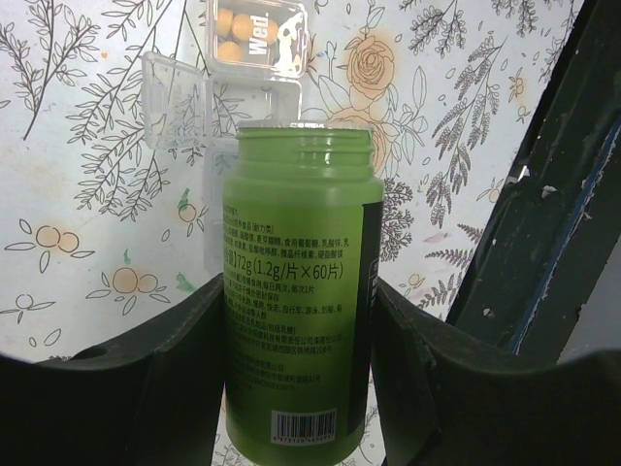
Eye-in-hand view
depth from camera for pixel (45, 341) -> 17 cm
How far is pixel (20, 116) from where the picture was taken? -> 15 cm
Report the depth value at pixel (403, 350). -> 9 cm
